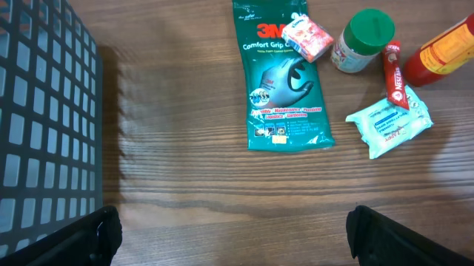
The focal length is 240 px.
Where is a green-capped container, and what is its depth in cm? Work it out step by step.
Pixel: (367, 34)
Edge pixels: (346, 27), (376, 54)
Span in pixels = sqrt((376 - 346)**2 + (54 - 27)**2) = 40 px
Physical span ~ 6.1 cm
Depth = focal length * physical span / span in pixels = 240 * 6.1 / 40 = 36.6 cm
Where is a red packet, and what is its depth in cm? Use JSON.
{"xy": [394, 78], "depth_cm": 38.1}
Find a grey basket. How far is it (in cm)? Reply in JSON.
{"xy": [49, 58], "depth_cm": 27.1}
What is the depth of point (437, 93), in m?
0.412
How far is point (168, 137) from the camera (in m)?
0.400
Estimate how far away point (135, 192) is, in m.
0.379
